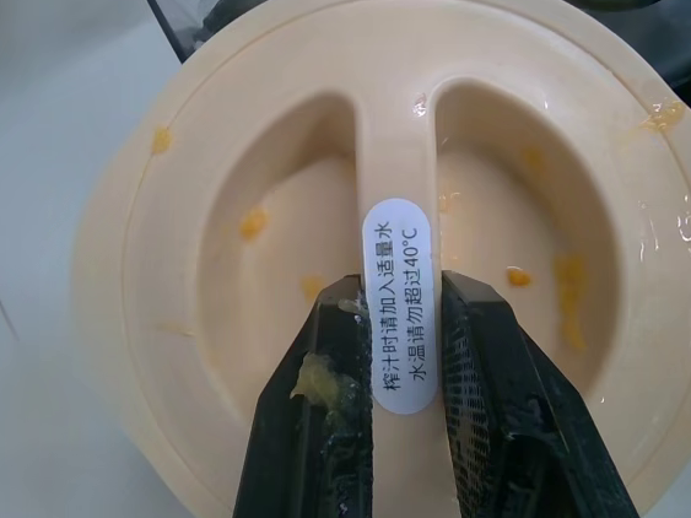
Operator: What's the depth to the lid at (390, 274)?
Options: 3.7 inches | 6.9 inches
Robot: 3.7 inches
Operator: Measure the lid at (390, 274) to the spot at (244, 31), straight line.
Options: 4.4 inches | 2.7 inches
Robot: 2.7 inches
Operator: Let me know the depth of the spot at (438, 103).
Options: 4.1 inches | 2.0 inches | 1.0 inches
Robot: 4.1 inches
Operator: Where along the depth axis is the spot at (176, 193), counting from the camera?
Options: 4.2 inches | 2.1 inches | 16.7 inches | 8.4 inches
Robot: 4.2 inches
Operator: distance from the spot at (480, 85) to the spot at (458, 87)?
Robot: 0.2 inches
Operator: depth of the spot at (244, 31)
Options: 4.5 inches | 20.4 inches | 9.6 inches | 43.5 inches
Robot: 4.5 inches
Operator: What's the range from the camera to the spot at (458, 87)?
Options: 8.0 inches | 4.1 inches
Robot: 4.1 inches
